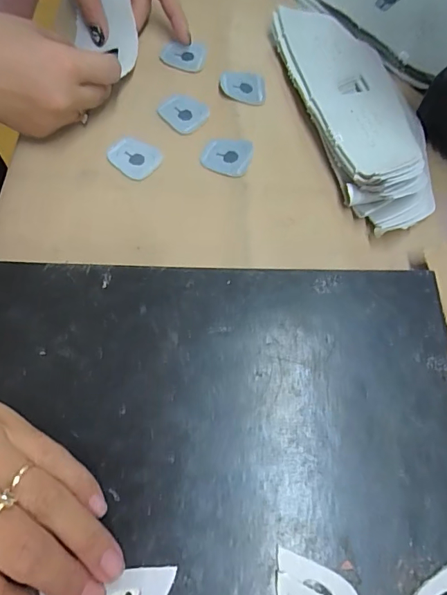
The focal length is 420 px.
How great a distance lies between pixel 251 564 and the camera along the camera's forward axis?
19.7 cm

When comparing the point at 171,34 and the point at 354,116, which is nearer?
the point at 354,116

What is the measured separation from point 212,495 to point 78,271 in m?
0.149

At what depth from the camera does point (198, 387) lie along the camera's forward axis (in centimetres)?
22.9

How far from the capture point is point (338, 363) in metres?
0.238

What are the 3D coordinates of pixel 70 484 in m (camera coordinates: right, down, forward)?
(-0.068, 0.083, 0.186)

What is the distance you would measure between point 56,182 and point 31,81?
66 millimetres

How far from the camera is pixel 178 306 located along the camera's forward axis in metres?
0.250

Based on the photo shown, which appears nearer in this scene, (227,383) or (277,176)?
(227,383)

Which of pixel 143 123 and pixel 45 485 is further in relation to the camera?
pixel 143 123

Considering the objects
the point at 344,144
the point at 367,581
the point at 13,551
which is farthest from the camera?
the point at 344,144

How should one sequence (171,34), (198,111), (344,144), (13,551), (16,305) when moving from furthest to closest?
(171,34)
(198,111)
(344,144)
(16,305)
(13,551)

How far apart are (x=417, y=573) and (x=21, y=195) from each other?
12.76 inches

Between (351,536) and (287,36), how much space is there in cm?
37.4

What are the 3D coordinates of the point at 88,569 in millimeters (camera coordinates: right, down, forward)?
(-58, 118, 180)

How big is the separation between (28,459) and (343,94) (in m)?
0.324

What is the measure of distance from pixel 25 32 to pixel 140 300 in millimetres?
193

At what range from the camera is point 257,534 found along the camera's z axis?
20.2 cm

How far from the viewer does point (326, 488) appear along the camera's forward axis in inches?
8.37

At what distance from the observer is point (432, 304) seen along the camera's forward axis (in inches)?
10.02

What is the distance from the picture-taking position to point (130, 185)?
307mm

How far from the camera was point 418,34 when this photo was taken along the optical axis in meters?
0.386

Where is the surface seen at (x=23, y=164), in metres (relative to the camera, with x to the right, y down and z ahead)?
(-0.150, -0.100, 0.313)
